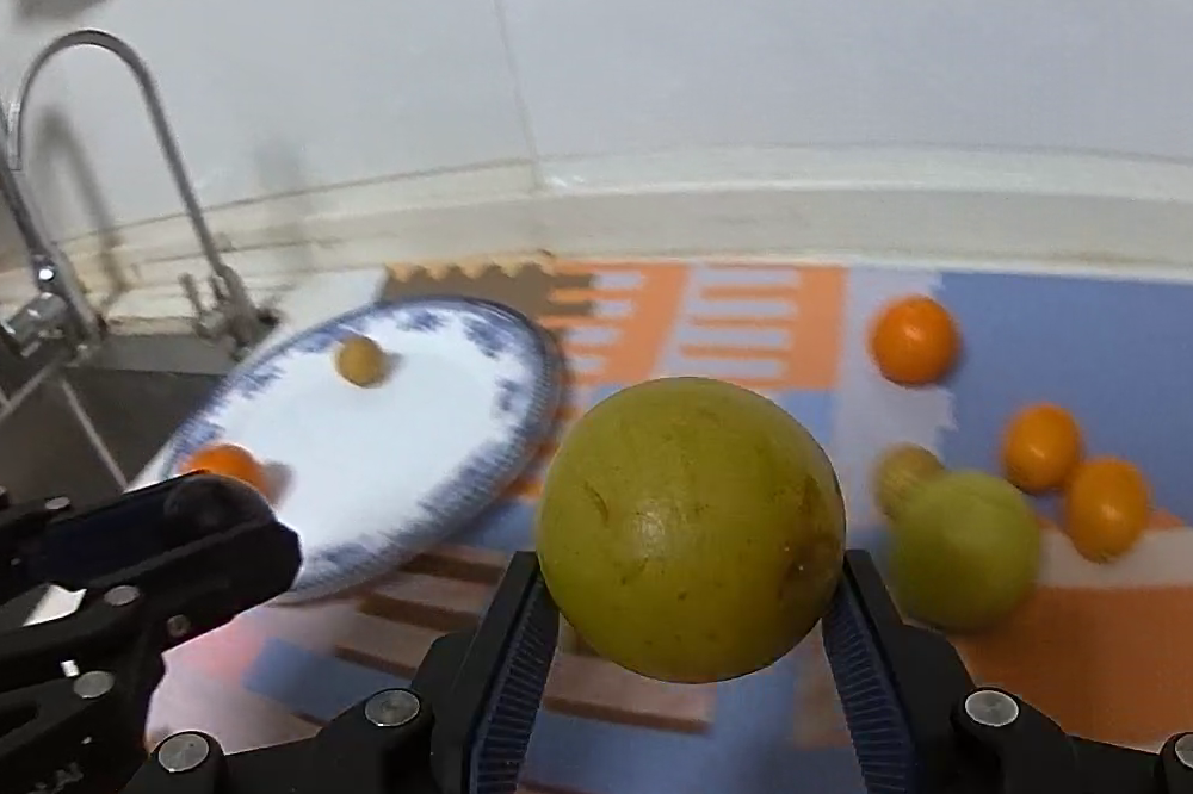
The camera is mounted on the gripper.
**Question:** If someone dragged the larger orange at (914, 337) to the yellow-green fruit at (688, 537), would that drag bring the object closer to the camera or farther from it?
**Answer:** closer

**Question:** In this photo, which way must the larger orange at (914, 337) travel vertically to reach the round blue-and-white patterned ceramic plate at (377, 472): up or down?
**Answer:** down

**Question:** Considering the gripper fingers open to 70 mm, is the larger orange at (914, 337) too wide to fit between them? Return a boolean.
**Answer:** False

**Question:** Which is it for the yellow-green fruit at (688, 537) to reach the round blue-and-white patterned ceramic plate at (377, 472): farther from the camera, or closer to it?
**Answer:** farther

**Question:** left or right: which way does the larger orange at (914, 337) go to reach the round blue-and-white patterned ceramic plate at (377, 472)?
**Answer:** left

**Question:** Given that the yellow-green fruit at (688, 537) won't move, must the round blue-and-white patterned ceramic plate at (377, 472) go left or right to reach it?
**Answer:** right

